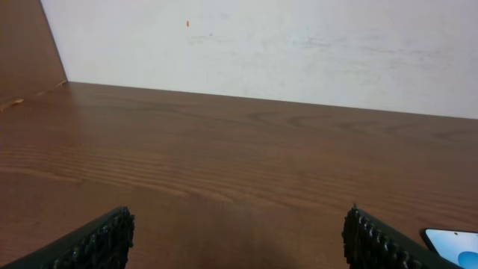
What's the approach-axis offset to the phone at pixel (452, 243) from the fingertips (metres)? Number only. 0.119
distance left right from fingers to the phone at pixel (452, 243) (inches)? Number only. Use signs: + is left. -9.4
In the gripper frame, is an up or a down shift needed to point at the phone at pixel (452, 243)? down
